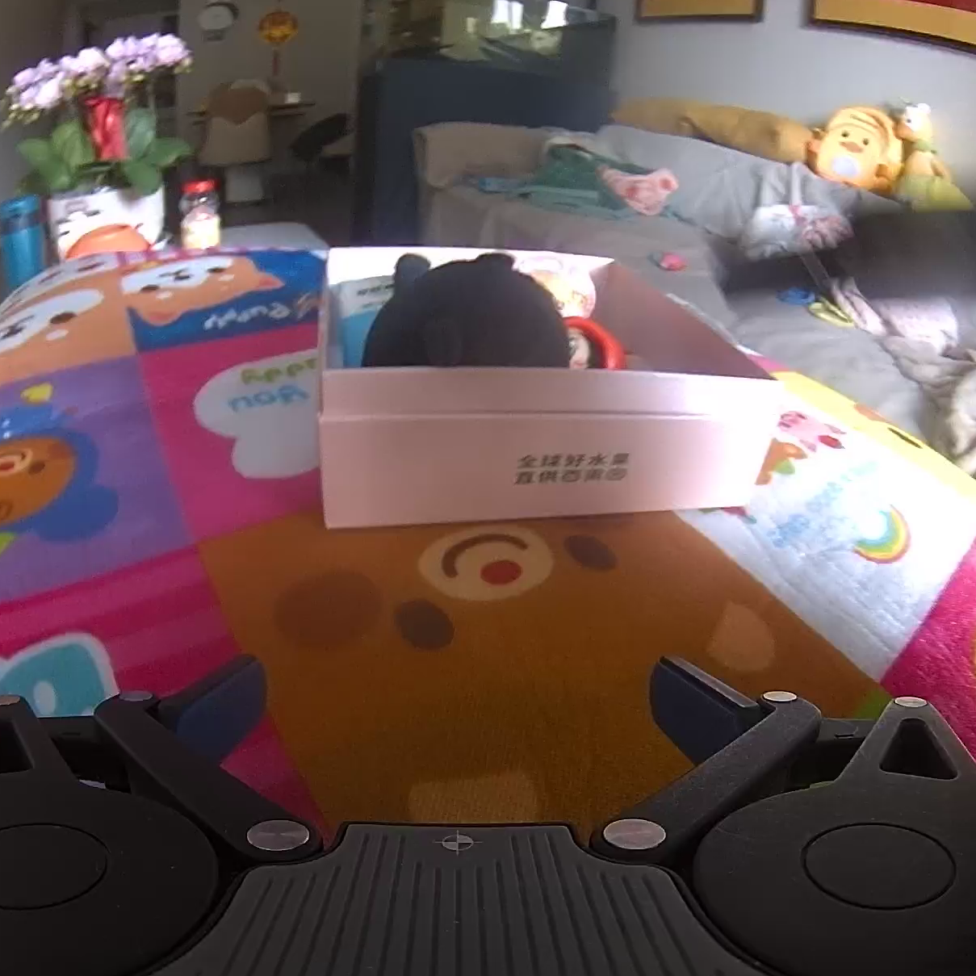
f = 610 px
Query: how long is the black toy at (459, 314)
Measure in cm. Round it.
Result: It comes to about 7 cm.
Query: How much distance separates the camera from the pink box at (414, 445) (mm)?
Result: I'd estimate 221 mm.
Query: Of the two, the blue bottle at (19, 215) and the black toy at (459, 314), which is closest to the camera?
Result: The nearer one is the black toy.
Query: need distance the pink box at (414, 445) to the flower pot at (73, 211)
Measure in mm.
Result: They're about 1093 mm apart.
